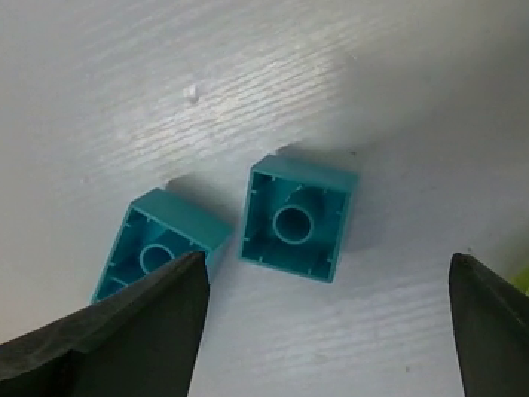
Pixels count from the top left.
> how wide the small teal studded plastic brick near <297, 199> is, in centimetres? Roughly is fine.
Best guess: 3 centimetres.
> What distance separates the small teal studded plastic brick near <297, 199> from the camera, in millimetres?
The small teal studded plastic brick near <297, 199> sits about 180 millimetres away.
